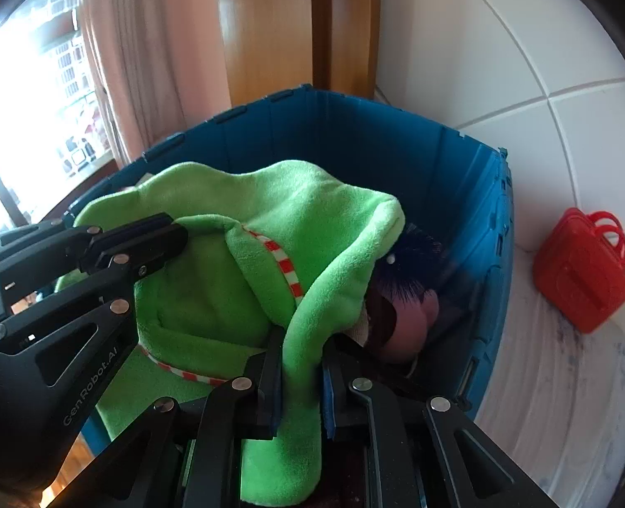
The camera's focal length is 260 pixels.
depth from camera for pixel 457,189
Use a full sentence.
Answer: The distance between the lens and pixel 457,189 is 0.365m.
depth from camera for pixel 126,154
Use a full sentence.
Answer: The distance between the lens and pixel 126,154 is 0.777m.
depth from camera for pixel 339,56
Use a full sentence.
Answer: The distance between the lens and pixel 339,56 is 0.431m.
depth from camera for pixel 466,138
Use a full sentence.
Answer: The distance between the lens and pixel 466,138 is 0.306m.
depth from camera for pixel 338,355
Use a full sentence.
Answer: The distance between the lens and pixel 338,355 is 0.094m.
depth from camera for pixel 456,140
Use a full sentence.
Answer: The distance between the lens and pixel 456,140 is 0.318m.
